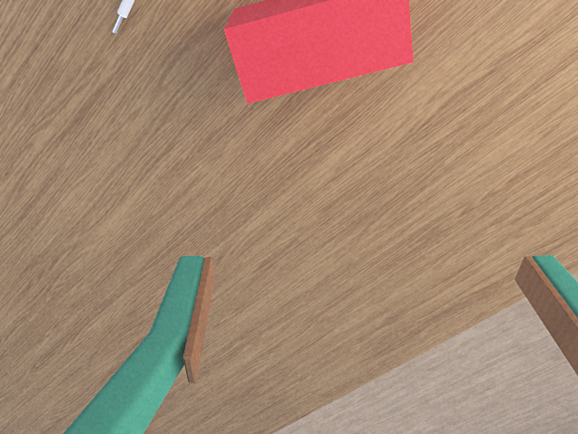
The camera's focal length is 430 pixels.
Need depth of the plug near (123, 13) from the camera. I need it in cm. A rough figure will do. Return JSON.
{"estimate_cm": 37}
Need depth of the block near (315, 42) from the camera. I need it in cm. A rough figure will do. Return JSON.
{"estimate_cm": 31}
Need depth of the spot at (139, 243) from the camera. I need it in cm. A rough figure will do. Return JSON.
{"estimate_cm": 52}
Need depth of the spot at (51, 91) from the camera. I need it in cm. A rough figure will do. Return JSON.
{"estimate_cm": 41}
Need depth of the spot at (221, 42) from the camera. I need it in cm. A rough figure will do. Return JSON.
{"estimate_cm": 39}
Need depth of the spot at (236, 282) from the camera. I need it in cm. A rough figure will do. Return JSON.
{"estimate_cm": 57}
